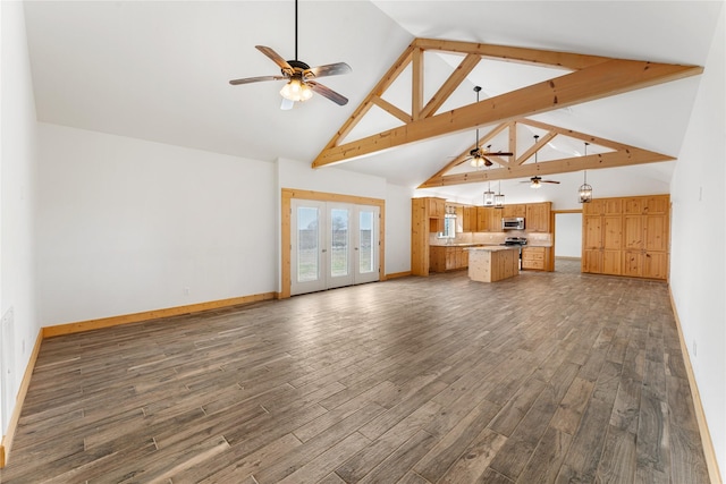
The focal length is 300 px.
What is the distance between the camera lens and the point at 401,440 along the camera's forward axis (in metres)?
1.98

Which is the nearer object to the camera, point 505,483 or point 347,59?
point 505,483

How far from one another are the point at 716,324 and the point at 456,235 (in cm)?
1016

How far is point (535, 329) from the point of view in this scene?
420 centimetres

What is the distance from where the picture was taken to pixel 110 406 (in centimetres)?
240

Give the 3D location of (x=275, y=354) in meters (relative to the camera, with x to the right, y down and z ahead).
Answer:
(-0.99, 1.27, 3.38)

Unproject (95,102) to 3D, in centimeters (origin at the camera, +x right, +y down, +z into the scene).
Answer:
(-352, -184, 394)

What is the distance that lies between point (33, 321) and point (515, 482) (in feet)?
15.7

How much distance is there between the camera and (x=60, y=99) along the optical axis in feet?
12.4

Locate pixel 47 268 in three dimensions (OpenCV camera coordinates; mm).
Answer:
(-4223, 349, 4000)

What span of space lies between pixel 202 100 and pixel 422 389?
4817 millimetres

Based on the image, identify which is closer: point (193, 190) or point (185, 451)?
point (185, 451)

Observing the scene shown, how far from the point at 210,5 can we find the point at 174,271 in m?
3.88

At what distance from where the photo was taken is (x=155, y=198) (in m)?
4.86

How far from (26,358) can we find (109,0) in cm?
354

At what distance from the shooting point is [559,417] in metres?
2.22

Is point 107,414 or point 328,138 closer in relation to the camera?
point 107,414

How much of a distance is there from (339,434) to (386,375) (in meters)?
0.91

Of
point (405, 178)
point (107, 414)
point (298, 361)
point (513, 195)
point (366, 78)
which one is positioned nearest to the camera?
point (107, 414)

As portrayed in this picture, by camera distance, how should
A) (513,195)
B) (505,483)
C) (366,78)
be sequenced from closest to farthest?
1. (505,483)
2. (366,78)
3. (513,195)

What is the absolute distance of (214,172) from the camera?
553 cm

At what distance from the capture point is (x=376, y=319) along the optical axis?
15.5ft

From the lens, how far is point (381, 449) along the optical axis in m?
1.90
